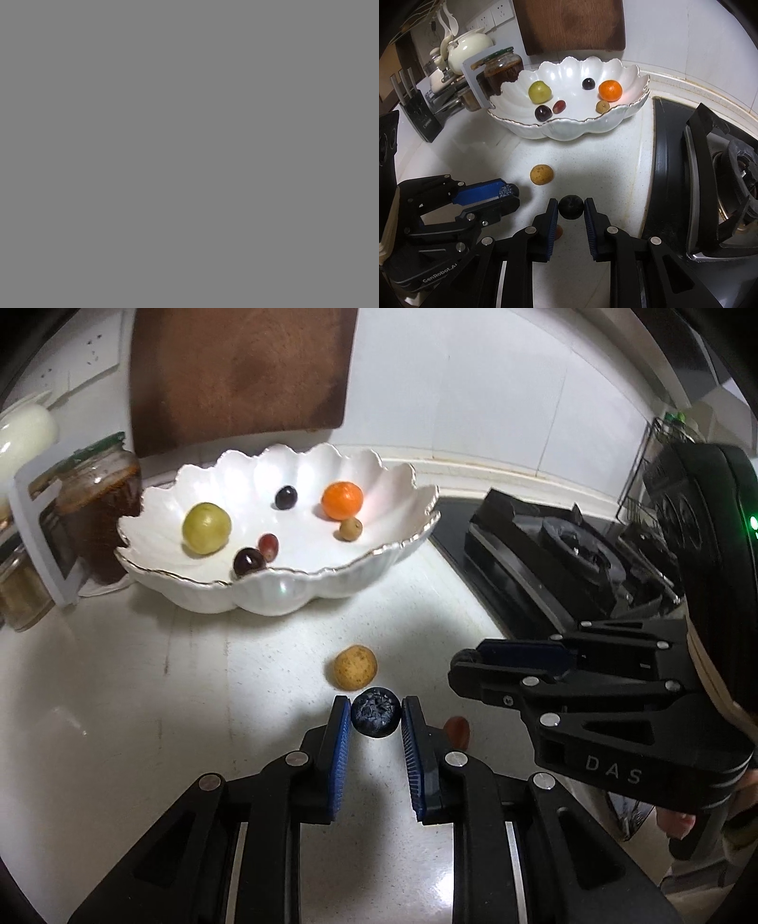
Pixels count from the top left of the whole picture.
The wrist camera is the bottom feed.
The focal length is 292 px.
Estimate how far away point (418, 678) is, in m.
0.187
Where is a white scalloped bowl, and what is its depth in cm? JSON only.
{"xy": [303, 593], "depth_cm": 15.8}
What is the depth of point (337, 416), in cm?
28.0
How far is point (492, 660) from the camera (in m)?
0.152
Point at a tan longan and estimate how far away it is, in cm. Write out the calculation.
Position in the image: (356, 667)
Opposite edges: (334, 678), (375, 658)
Size in pixels = sqrt((375 - 334)^2 + (678 - 658)^2) = 46 px
Real size: about 2.6 cm
Depth = focal length * real size / size in pixels = 292 * 2.6 / 46 = 16.5 cm
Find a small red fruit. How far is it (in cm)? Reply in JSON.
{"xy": [458, 731], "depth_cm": 15.1}
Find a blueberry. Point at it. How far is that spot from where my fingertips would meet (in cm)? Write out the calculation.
Where the fingertips would meet: pixel (374, 706), depth: about 13.1 cm
Blueberry: pixel (376, 718), depth: about 11.5 cm
Ahead = object depth - fingertip depth = 11.5 - 13.1 = -1.6 cm
Right of the fingertips: about 0.0 cm
Down from the fingertips: about 0.1 cm
Straight-line distance = sqrt(ahead^2 + right^2 + down^2) = sqrt((-1.6)^2 + 0.0^2 + 0.1^2) = 1.6 cm
